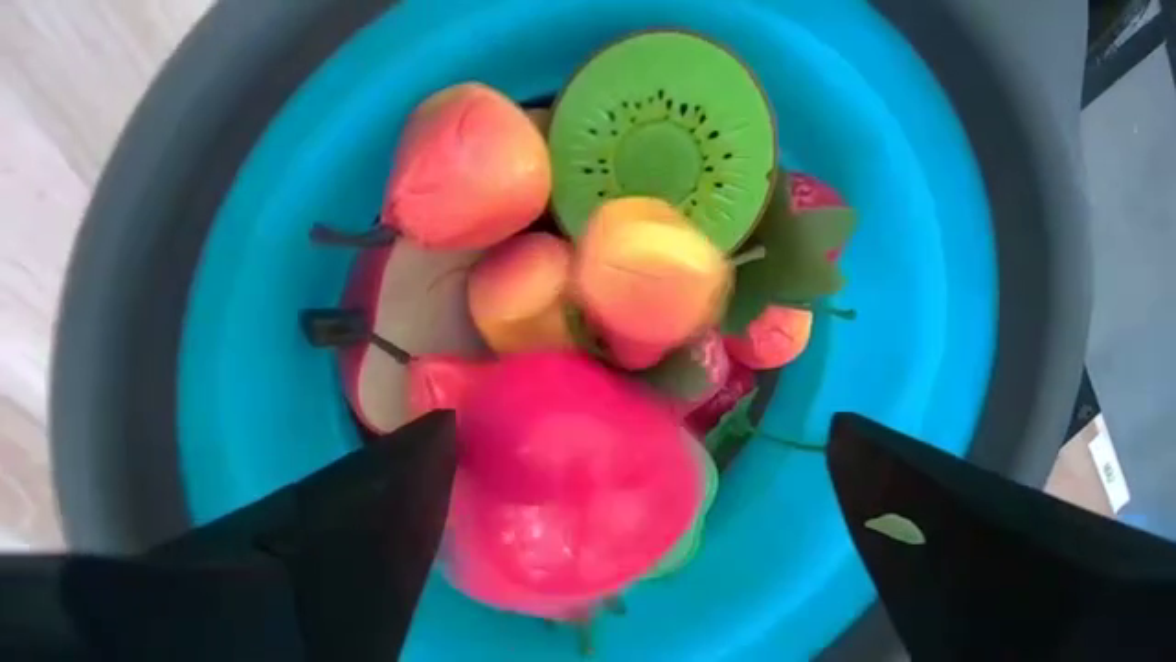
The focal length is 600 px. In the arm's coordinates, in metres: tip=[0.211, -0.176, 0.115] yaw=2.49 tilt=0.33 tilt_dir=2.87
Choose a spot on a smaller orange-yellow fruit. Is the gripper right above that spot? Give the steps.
Smaller orange-yellow fruit: at (520, 274)
Going straight down, the gripper lands at: (647, 435)
Gap right in the picture ≈ -0.017 m
Gap up in the picture ≈ 0.026 m
Picture right, in the arm's axes = (cos(yaw), sin(yaw)) = (cos(2.49), sin(2.49)) = (-0.795, 0.606)
Picture up, in the arm's axes = (-sin(yaw), cos(yaw)) = (-0.606, -0.795)
Move = gap right × picture right + gap up × picture up = -0.017 × (-0.795, 0.606) + 0.026 × (-0.606, -0.795) = (-0.002, -0.031) m
New position = tip + move = (0.211, -0.176) + (-0.002, -0.031) = (0.209, -0.207) m
Length of the move = √((-0.002)² + (-0.031)²) = 0.031 m
Lined up (within 0.02 m)? 0.031 ≥ 0.02, so no
